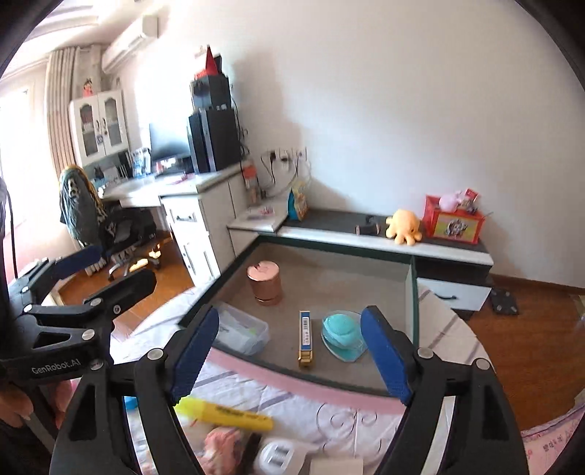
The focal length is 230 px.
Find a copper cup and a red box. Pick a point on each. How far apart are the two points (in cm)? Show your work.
Copper cup: pixel (265, 274), depth ~ 32.7 cm
Red box: pixel (461, 226), depth ~ 93.3 cm
Gap in the image plane ~ 96.9 cm
Depth gap = 93.3 - 32.7 = 60.6 cm
Straight-line distance = sqrt(gap in the image plane**2 + depth gap**2) = sqrt(96.9**2 + 60.6**2) = 114.3 cm
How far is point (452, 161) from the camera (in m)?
0.958
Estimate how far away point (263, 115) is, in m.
1.214
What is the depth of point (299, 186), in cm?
129.3
